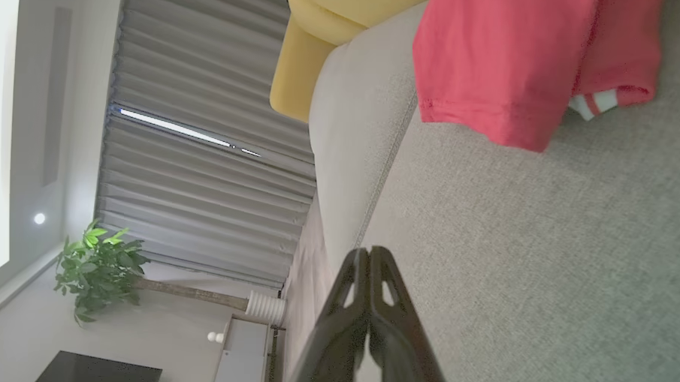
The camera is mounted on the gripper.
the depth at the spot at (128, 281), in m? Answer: 3.30 meters.
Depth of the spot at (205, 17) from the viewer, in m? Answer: 3.37 meters.
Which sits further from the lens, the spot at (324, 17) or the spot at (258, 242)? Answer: The spot at (258, 242).
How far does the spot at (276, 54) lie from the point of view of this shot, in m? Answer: 3.50 meters.
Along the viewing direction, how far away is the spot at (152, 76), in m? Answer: 3.49 meters.
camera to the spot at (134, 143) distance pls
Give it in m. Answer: 3.66 meters.
